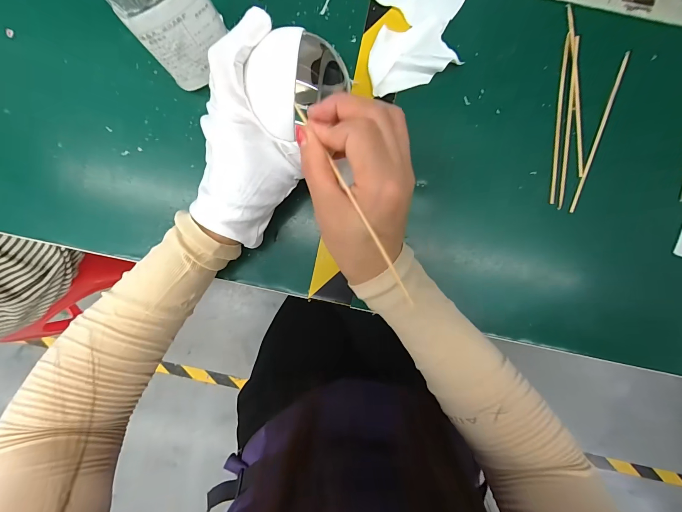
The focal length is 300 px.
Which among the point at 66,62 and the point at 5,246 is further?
the point at 5,246

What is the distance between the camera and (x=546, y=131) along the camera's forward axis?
26.8cm

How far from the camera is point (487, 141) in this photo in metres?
0.27

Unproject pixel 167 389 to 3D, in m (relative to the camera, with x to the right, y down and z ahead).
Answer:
(-0.606, 0.464, 1.063)

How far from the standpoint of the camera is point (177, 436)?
41.42 inches

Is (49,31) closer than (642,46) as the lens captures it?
No

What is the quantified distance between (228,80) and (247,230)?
0.10m

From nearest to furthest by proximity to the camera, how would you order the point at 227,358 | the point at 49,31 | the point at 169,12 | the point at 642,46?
the point at 169,12
the point at 642,46
the point at 49,31
the point at 227,358

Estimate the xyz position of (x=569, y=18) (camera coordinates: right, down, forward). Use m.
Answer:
(0.200, -0.208, 0.267)

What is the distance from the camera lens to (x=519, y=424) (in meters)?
0.22

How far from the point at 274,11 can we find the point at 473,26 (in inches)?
6.90

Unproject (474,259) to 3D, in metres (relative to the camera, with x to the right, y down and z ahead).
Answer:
(0.119, 0.003, 0.271)

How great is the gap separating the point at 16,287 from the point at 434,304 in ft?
2.10

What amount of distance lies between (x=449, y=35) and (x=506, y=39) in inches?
1.97

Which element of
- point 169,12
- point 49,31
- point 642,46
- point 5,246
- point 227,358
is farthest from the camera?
point 227,358

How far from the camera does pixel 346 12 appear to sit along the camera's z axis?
26.8cm

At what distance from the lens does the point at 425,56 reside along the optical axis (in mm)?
258

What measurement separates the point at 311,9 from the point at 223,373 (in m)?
1.08

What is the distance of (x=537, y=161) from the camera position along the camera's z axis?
269 millimetres

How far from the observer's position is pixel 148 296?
22.2 centimetres

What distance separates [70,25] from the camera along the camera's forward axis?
15.21 inches

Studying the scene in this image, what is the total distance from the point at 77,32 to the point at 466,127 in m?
0.51

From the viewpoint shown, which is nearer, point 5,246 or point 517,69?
point 517,69
